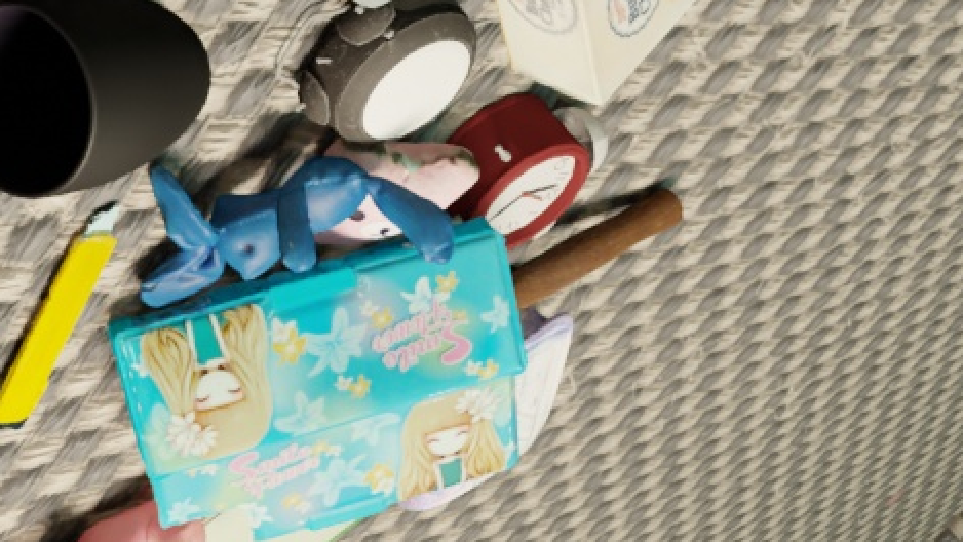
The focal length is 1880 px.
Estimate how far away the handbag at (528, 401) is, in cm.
131.0
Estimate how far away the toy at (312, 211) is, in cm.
98.3
